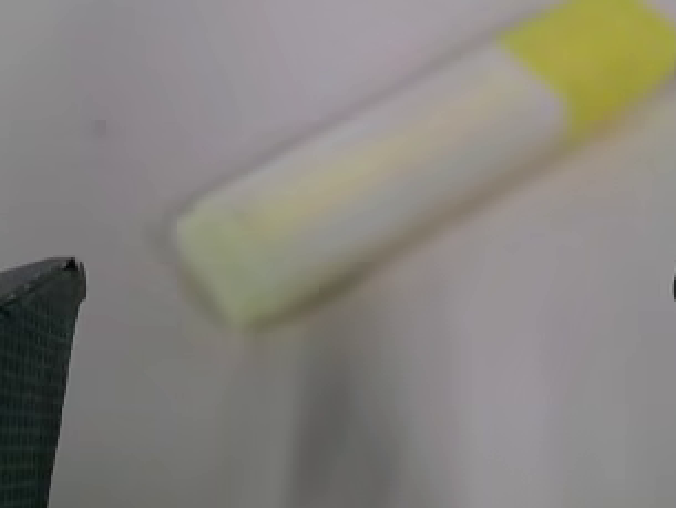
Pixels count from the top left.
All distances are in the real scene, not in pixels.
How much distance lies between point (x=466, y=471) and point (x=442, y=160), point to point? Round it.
Approx. 5 cm
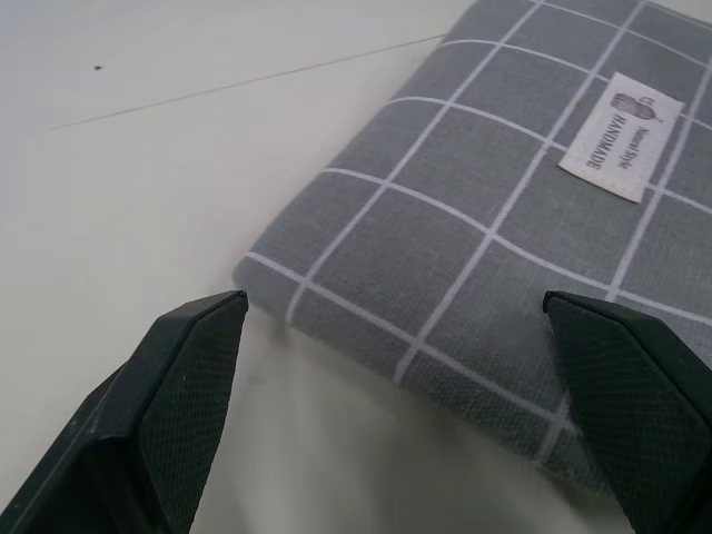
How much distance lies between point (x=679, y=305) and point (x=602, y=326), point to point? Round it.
Approx. 5 cm
